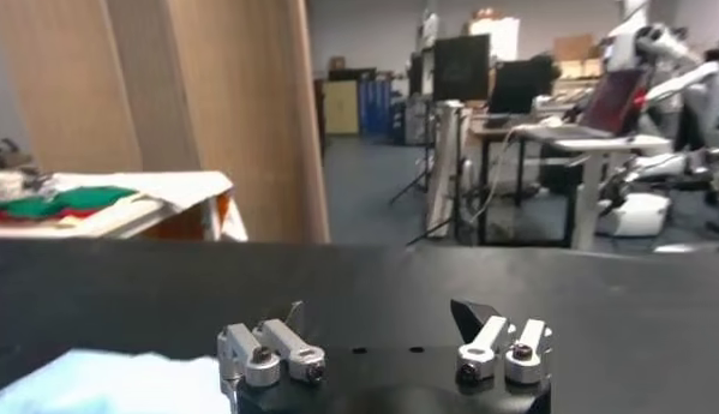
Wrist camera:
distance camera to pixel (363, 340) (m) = 0.4
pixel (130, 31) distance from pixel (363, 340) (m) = 2.1
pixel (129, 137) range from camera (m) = 2.2
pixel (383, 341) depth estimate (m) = 0.4
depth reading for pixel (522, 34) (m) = 6.3
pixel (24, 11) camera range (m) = 1.9
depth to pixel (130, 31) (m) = 1.9
